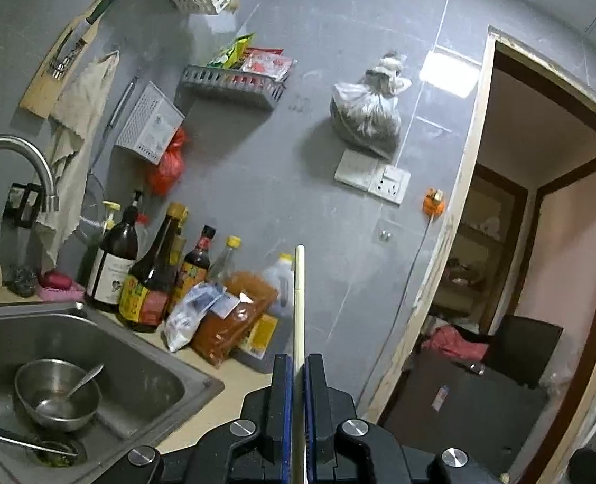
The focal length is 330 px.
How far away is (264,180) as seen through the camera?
79.4cm

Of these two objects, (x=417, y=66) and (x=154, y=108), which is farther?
(x=417, y=66)

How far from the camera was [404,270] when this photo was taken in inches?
28.77

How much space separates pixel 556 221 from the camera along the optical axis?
1.446 m

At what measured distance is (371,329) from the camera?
72.1 centimetres

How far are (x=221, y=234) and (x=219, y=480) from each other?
75.7cm

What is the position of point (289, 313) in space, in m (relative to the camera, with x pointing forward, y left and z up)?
(0.662, 0.018, -0.149)

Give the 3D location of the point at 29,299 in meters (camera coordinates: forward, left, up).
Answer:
(0.441, 0.498, -0.088)

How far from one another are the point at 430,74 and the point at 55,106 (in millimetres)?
908

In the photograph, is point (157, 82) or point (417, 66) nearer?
point (157, 82)

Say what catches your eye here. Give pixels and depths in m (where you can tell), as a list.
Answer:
- steel sink [123, 385]: 0.487 m
- bowl [57, 395]: 0.412 m
- pale chopstick [300, 295]

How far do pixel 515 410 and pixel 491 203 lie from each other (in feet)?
4.796

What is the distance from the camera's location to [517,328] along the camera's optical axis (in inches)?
51.47

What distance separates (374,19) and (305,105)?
41.5cm

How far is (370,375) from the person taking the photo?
0.708 m

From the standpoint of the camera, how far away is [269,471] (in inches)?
2.50

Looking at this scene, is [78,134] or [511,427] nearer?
[78,134]

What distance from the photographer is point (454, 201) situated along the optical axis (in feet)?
2.446
